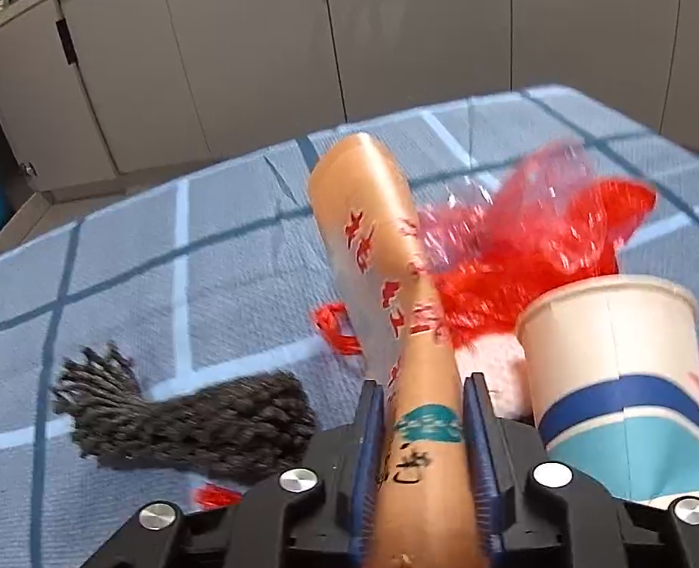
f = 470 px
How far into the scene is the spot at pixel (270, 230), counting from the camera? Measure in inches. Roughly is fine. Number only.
11
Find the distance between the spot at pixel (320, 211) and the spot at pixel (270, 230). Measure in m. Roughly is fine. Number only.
0.12
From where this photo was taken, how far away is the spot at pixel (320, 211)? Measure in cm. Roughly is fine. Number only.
18
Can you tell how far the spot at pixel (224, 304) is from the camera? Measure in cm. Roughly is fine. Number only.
25
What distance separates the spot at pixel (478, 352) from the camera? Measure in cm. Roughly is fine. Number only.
18
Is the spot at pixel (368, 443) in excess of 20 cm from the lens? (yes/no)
no
